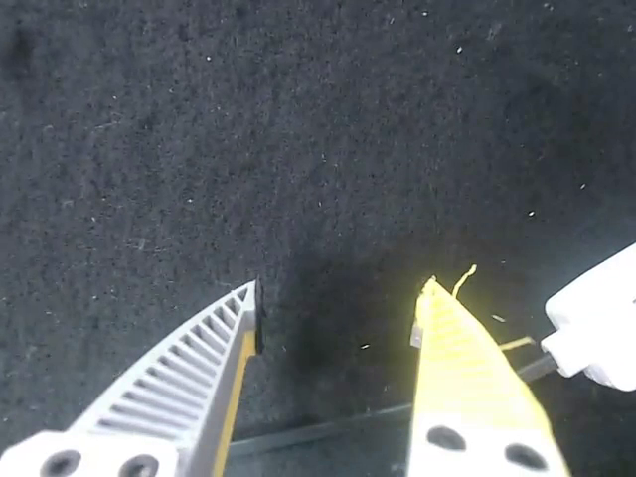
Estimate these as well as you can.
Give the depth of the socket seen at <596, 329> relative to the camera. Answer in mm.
124
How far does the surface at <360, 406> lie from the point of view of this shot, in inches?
5.4
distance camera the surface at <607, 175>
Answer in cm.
14.3
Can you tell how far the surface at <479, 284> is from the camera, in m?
0.141
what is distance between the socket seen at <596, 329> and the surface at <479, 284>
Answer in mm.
32
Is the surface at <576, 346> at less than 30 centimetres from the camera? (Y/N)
Y
